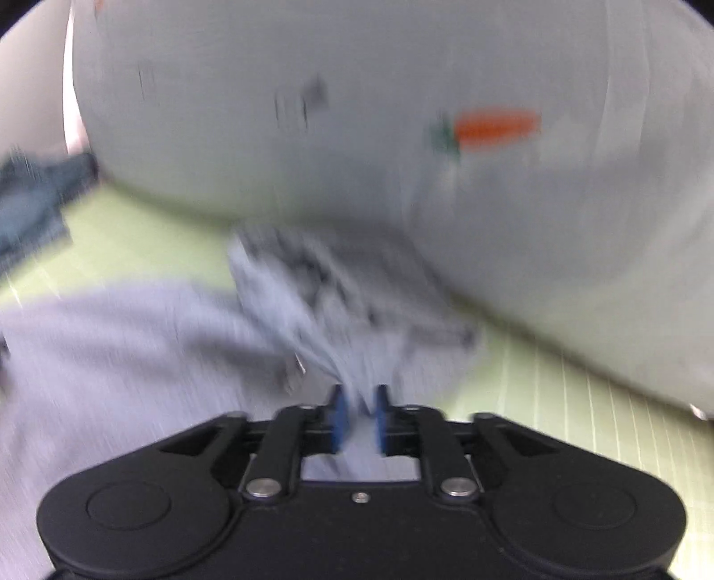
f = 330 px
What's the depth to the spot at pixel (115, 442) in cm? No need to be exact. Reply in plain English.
The spot at pixel (115, 442) sits about 16cm away.
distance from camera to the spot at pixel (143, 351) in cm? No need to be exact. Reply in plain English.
It's 21cm away.
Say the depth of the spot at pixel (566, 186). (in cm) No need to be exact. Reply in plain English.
17cm.
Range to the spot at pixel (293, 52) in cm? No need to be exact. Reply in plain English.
It's about 17cm away.
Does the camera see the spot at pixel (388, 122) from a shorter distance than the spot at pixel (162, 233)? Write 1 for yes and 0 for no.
1
